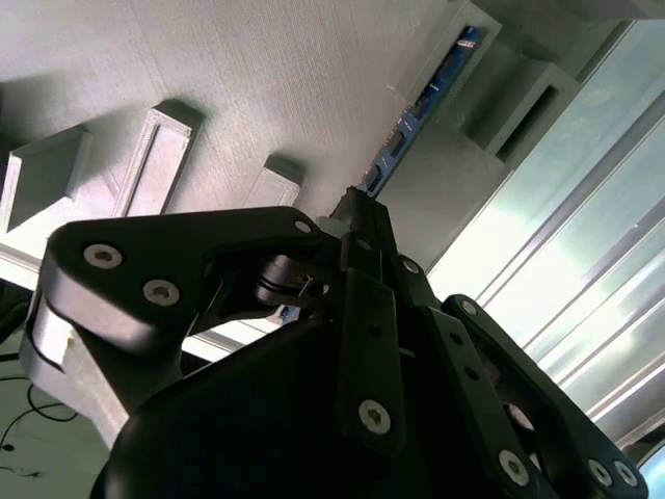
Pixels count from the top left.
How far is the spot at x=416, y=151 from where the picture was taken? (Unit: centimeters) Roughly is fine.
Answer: ~17 centimetres
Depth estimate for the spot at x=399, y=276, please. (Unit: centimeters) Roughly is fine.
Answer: ~12 centimetres
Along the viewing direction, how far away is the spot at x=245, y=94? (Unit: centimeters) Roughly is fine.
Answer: ~16 centimetres
